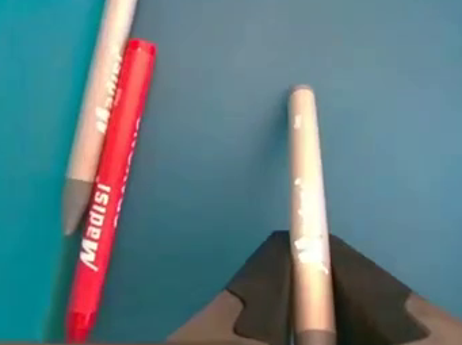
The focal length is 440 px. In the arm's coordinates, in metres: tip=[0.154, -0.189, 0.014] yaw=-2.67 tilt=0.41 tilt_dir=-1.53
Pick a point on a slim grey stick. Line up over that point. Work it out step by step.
Slim grey stick: pixel (304, 181)
Spot straight below the gripper: (284, 242)
Error right in the picture: about -0.003 m
Error up in the picture: about 0.018 m
Picture right, in the arm's axes = (cos(yaw), sin(yaw)) = (cos(-2.67), sin(-2.67)) = (-0.891, -0.454)
Picture up, in the arm's axes = (-sin(yaw), cos(yaw)) = (0.454, -0.891)
Move = error right * picture right + error up * picture up = -0.003 * (-0.891, -0.454) + 0.018 * (0.454, -0.891) = (0.011, -0.015) m
Target = tip + move = (0.154, -0.189) + (0.011, -0.015) = (0.165, -0.204) m
Length of the move = sqrt(0.011^2 + (-0.015)^2) = 0.019 m
Lined up before moving (within 0.02 m)? 0.019 < 0.02, so yes
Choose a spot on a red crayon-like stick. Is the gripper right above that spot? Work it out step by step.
Red crayon-like stick: pixel (111, 195)
Spot straight below the gripper: (284, 242)
Error right in the picture: about -0.051 m
Error up in the picture: about 0.015 m
Picture right, in the arm's axes = (cos(yaw), sin(yaw)) = (cos(-2.67), sin(-2.67)) = (-0.891, -0.454)
Picture up, in the arm's axes = (-sin(yaw), cos(yaw)) = (0.454, -0.891)
Move = error right * picture right + error up * picture up = -0.051 * (-0.891, -0.454) + 0.015 * (0.454, -0.891) = (0.052, 0.010) m
Target = tip + move = (0.154, -0.189) + (0.052, 0.010) = (0.206, -0.179) m
Length of the move = sqrt(0.052^2 + 0.010^2) = 0.053 m
Lined up (within 0.02 m)? 0.053 >= 0.02, so no
